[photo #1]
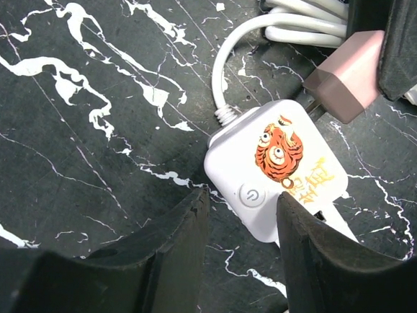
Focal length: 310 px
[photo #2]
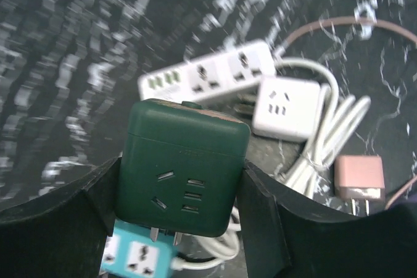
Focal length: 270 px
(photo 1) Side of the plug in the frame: right.
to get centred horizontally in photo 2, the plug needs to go left.
